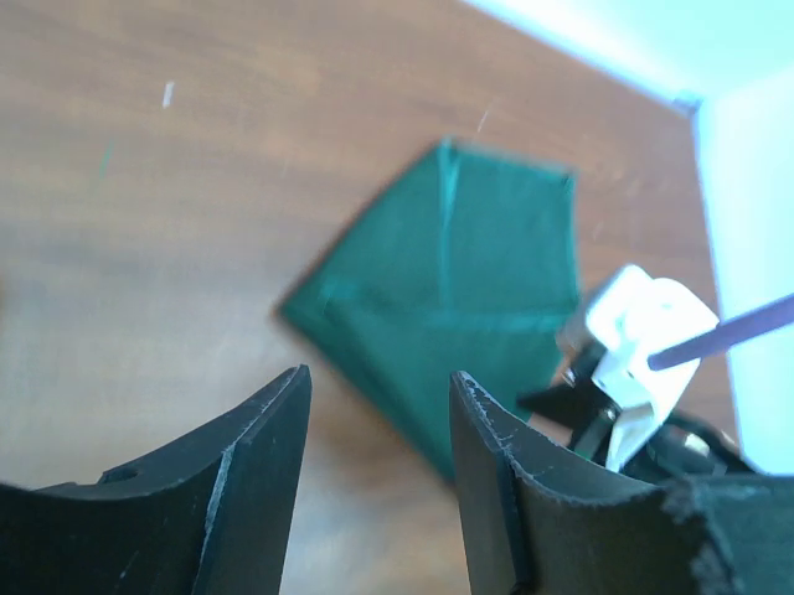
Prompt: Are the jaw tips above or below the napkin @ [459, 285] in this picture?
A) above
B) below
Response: B

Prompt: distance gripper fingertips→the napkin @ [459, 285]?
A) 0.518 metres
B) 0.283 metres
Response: B

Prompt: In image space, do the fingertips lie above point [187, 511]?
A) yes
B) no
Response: A

